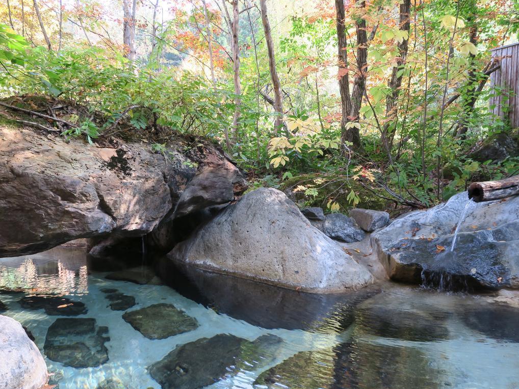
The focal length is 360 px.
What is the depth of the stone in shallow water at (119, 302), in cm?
416.4
